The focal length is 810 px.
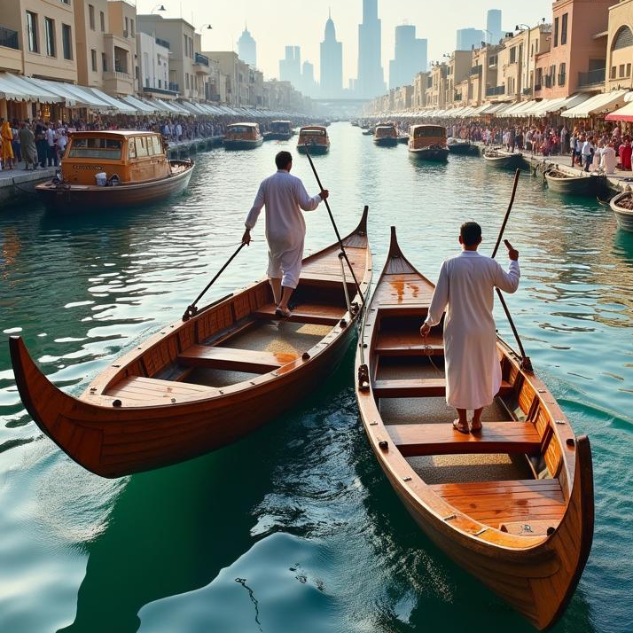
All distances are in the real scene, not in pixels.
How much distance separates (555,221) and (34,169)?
1662 centimetres

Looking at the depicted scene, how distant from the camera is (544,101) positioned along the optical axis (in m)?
49.3

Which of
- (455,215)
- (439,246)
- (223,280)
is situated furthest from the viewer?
(455,215)

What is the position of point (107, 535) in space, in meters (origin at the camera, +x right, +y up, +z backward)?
(-1.52, -1.59, -6.00)

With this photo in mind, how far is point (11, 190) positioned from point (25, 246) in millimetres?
6699

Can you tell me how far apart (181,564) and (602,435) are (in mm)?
4032

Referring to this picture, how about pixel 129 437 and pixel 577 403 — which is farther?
pixel 577 403

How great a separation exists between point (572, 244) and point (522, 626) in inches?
594

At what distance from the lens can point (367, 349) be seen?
25.0 feet

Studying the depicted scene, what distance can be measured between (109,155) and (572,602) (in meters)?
19.9

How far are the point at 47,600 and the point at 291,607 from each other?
5.08 ft

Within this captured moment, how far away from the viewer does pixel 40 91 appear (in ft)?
97.9

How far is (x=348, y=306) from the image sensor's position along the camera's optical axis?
8790 mm

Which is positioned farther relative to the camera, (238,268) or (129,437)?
(238,268)

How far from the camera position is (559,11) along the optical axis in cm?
5043

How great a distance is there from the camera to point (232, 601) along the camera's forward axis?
5211 millimetres

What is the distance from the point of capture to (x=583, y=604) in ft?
16.2

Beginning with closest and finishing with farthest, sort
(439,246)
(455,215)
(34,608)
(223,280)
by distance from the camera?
(34,608), (223,280), (439,246), (455,215)

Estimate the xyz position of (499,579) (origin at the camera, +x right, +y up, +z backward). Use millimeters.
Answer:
(991, -1421, -4364)

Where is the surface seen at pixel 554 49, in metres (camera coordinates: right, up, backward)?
(15.60, 17.52, -51.99)

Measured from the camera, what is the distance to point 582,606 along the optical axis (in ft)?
16.2

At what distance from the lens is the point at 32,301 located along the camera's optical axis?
12.7 metres

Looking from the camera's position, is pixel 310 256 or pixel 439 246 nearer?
pixel 310 256
